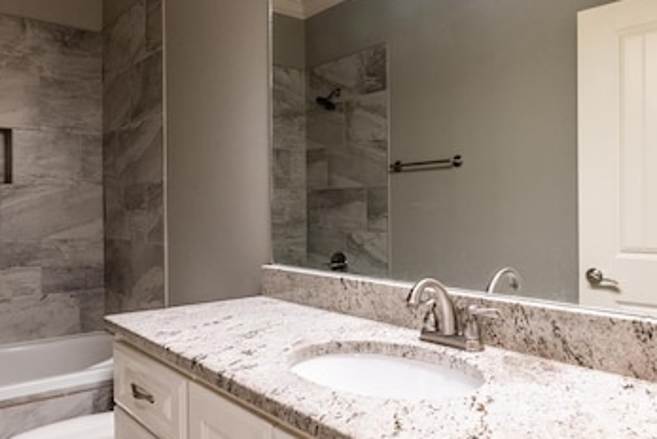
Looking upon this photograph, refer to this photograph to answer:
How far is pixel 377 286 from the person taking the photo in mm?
1420

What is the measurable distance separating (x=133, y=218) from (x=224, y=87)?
3.42 ft

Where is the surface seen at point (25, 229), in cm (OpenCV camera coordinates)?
(-164, 6, 280)

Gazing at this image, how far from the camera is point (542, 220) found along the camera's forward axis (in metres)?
1.21

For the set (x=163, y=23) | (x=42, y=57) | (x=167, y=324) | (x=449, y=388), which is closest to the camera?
(x=449, y=388)

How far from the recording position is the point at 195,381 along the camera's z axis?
1.05m

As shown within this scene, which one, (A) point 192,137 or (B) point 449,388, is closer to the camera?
(B) point 449,388

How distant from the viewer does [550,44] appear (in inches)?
48.2

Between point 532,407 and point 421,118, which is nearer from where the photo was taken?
point 532,407

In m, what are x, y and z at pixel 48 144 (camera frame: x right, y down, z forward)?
(-1.55, -0.41, 2.87)

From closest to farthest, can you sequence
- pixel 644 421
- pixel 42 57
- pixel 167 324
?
pixel 644 421 < pixel 167 324 < pixel 42 57

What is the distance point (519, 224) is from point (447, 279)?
22cm

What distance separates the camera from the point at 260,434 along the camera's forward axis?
874 mm

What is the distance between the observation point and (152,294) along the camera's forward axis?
251 cm

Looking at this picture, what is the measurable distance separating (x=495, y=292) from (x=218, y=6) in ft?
4.83

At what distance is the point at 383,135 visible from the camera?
1.60 meters

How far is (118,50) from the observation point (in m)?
2.80

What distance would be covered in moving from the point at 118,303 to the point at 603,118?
2.55 m

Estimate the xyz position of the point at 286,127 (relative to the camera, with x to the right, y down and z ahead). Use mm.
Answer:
(-146, -311, 1810)

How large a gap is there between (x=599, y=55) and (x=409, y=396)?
2.62ft

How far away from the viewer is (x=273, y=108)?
5.97 feet

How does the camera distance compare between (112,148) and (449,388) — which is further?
(112,148)

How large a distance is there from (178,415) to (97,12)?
2686 mm
